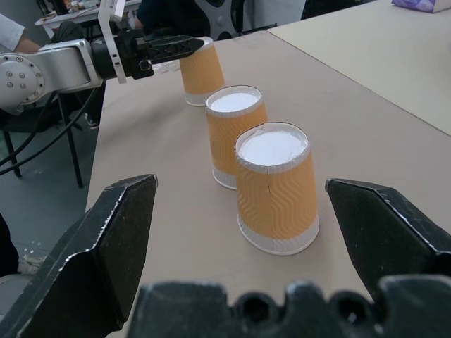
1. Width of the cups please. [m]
Probably around 0.057 m.
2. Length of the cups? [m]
0.104 m, roughly.
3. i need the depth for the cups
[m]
0.187 m, roughly.
